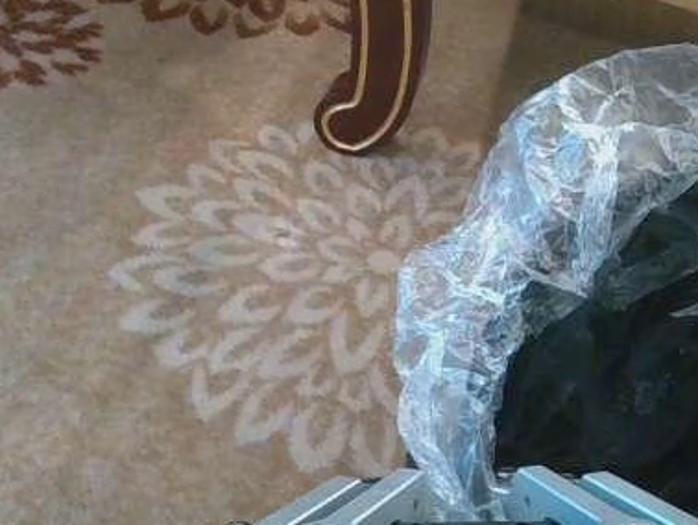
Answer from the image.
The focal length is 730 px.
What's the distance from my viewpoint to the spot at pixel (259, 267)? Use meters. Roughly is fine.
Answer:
0.66
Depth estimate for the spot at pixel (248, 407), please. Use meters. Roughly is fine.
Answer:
0.56
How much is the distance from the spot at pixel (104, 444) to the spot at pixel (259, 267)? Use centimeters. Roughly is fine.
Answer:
21
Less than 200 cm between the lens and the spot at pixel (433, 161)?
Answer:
Yes.
